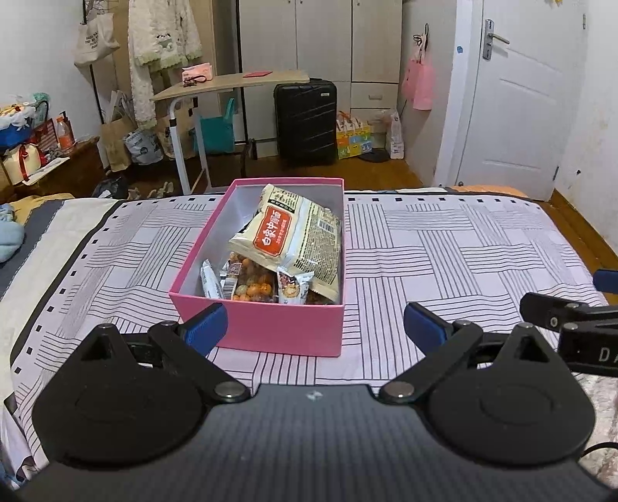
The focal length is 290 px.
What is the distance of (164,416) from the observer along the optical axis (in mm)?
47

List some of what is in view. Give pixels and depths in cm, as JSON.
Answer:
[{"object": "rolling side table", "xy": [231, 83], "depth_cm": 89.4}, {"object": "pink box", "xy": [270, 328], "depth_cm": 31.3}, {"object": "white door", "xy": [525, 96], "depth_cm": 108.6}, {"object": "black suitcase", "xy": [305, 119], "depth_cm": 155.3}, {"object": "large cream noodle packet", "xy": [285, 236], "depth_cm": 36.9}, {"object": "wardrobe", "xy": [321, 39], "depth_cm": 143.4}]

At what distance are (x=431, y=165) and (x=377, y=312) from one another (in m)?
1.336

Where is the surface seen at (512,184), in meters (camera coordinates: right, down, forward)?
(1.243, -0.349, 1.440)

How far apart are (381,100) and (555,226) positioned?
1515mm

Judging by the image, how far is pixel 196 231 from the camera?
0.547 m

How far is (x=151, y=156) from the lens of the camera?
148.1 cm

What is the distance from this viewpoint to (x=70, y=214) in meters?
0.628

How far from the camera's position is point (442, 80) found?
1188 mm

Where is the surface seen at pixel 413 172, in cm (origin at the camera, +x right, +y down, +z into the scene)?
(64.9, -43.7, 172.2)

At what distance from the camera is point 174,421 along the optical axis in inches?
1.82

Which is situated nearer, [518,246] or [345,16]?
[518,246]

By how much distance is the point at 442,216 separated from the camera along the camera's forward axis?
1.892ft

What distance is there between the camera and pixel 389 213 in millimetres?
590

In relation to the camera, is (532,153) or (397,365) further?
(532,153)

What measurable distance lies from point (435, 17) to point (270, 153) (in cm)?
134.1

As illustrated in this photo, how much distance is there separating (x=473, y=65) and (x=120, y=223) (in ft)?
5.121
